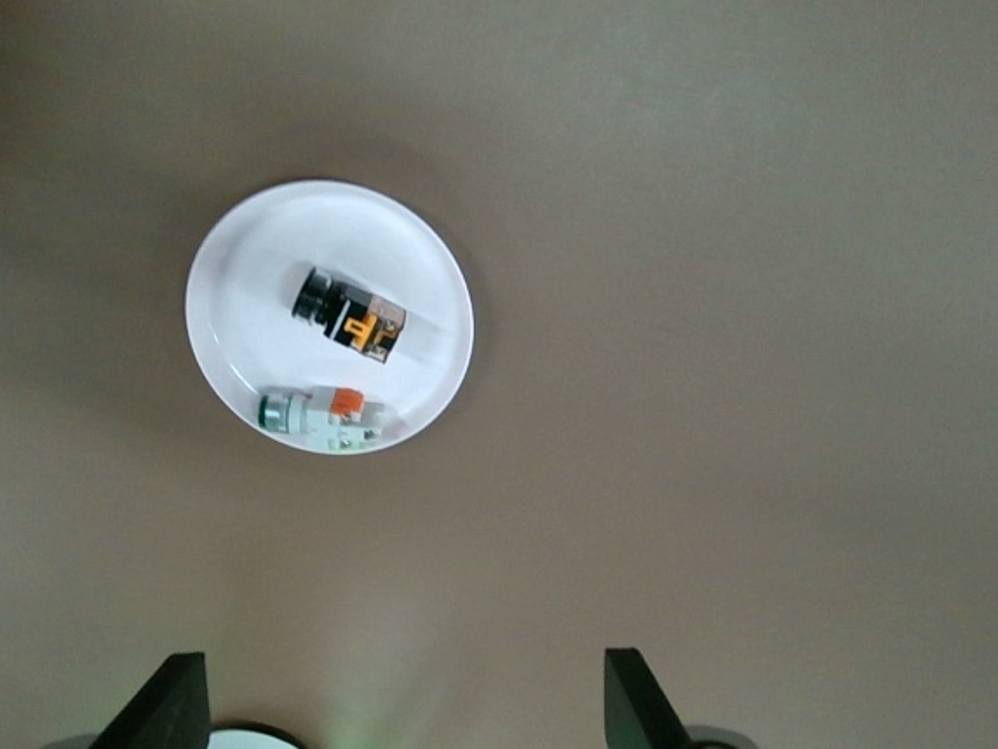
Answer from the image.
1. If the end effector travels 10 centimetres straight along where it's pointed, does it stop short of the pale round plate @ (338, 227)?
yes
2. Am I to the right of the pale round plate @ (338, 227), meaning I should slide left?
yes
